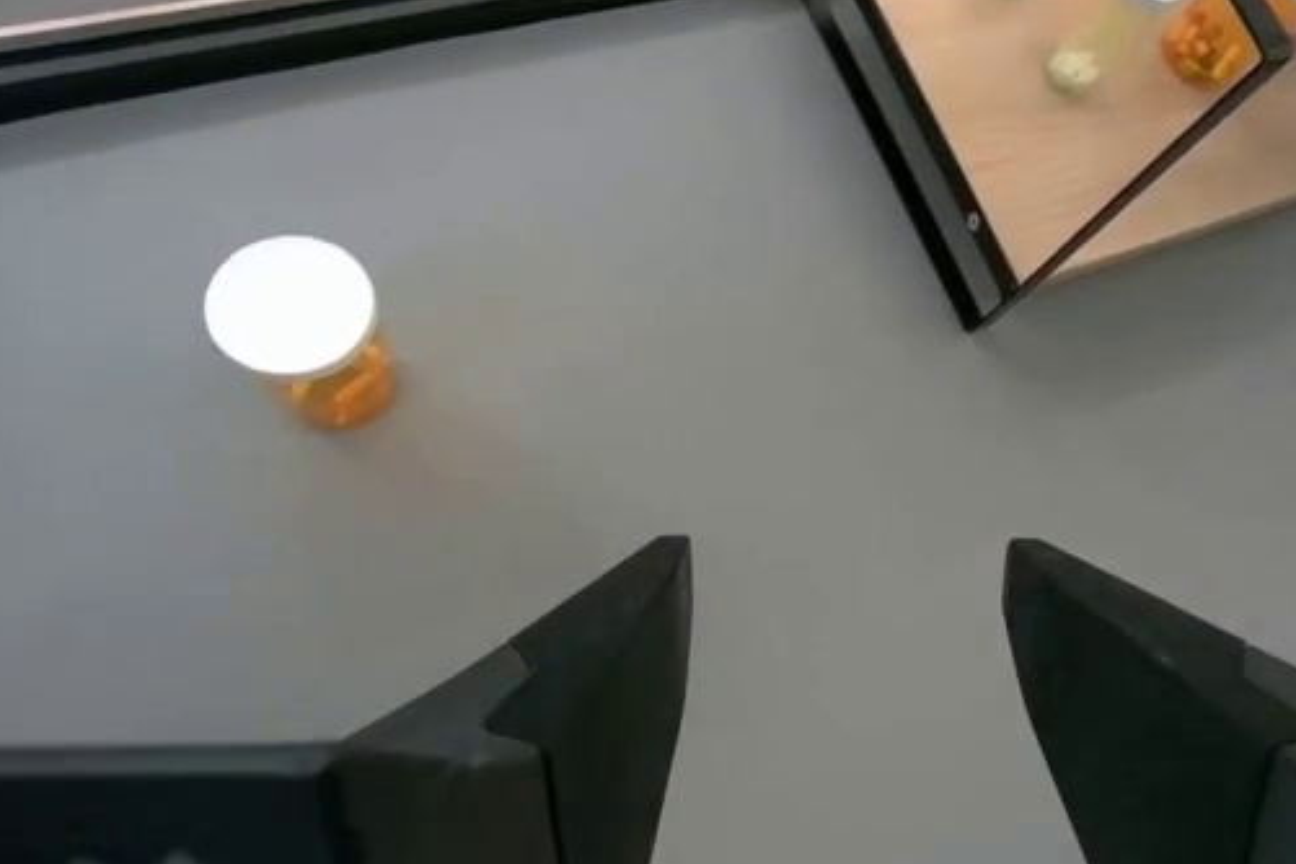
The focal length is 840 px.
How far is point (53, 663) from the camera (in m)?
0.261
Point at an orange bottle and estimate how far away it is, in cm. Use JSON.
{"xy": [303, 337], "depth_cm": 24.3}
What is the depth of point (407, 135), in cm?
33.9
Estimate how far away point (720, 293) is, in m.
0.354
